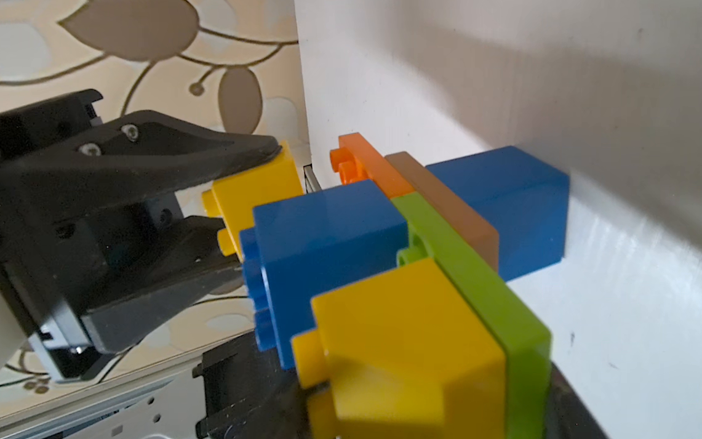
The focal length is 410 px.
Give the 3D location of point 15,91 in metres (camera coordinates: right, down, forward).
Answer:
(-0.379, -0.141, 0.516)

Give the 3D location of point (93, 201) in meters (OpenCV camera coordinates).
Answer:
(-0.094, -0.008, 0.170)

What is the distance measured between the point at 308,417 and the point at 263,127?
22.37 inches

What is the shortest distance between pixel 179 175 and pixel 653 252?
0.526ft

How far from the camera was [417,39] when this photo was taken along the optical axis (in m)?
0.184

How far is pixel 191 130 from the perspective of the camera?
19.6 cm

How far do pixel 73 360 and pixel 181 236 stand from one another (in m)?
0.062

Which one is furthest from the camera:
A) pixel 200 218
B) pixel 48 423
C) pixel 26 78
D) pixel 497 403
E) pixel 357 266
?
pixel 48 423

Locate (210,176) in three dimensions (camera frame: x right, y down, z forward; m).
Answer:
(-0.055, -0.017, 0.173)

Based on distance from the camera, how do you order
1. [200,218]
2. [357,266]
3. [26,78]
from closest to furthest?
[357,266] < [200,218] < [26,78]

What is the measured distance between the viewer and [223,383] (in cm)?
42.7

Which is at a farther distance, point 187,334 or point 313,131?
point 187,334

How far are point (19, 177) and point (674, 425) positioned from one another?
22.3cm

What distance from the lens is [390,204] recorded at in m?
0.115

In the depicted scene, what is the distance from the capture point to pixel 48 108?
0.190 m

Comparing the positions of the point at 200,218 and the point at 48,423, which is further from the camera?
the point at 48,423

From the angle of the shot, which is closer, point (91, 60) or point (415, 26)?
point (415, 26)

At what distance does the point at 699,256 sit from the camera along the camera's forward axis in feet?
0.293

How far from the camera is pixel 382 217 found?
0.112 m

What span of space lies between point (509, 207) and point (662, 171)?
4.2 centimetres

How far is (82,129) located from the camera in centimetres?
20.0

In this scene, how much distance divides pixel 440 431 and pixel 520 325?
2.2 cm

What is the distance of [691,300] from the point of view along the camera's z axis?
0.095 m
